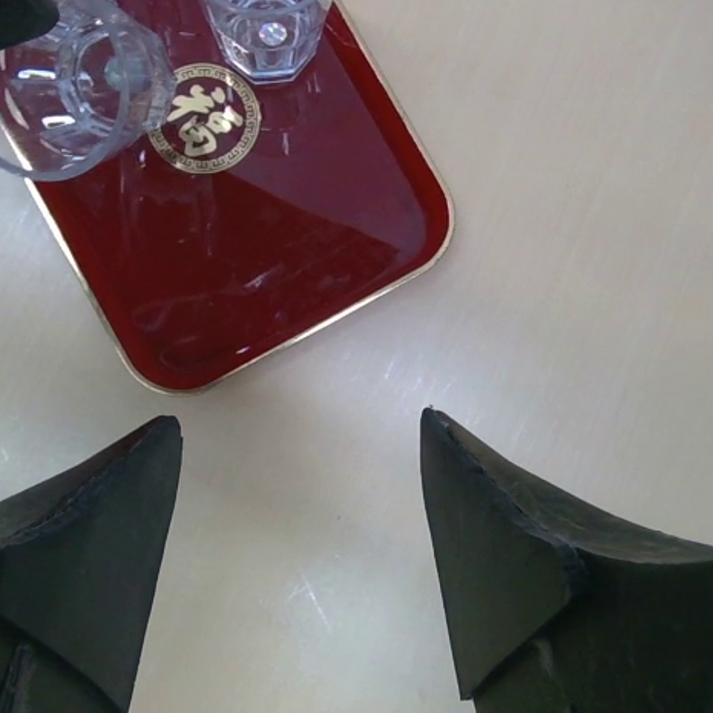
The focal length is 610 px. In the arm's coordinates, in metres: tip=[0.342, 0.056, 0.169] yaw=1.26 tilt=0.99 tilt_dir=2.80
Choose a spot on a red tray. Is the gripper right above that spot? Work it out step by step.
Red tray: at (213, 261)
Going straight down, the gripper lands at: (297, 423)
Error right in the picture ≈ -0.040 m
Error up in the picture ≈ 0.078 m
Picture right, in the arm's axes = (cos(yaw), sin(yaw)) = (cos(1.26), sin(1.26)) = (0.306, 0.952)
Picture up, in the arm's axes = (-sin(yaw), cos(yaw)) = (-0.952, 0.306)
Move = error right * picture right + error up * picture up = -0.040 * (0.306, 0.952) + 0.078 * (-0.952, 0.306) = (-0.086, -0.014) m
Target = tip + move = (0.342, 0.056) + (-0.086, -0.014) = (0.256, 0.042) m
Length of the move = sqrt((-0.086)^2 + (-0.014)^2) = 0.087 m
Lined up (within 0.02 m)? 0.087 >= 0.02, so no
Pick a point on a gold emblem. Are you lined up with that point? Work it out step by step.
Gold emblem: at (210, 131)
Going straight down, the gripper lands at: (297, 423)
Error right in the picture ≈ -0.041 m
Error up in the picture ≈ 0.141 m
Picture right, in the arm's axes = (cos(yaw), sin(yaw)) = (cos(1.26), sin(1.26)) = (0.306, 0.952)
Picture up, in the arm's axes = (-sin(yaw), cos(yaw)) = (-0.952, 0.306)
Move = error right * picture right + error up * picture up = -0.041 * (0.306, 0.952) + 0.141 * (-0.952, 0.306) = (-0.147, 0.004) m
Target = tip + move = (0.342, 0.056) + (-0.147, 0.004) = (0.195, 0.060) m
Length of the move = sqrt((-0.147)^2 + 0.004^2) = 0.147 m
Lined up (within 0.02 m)? 0.147 >= 0.02, so no
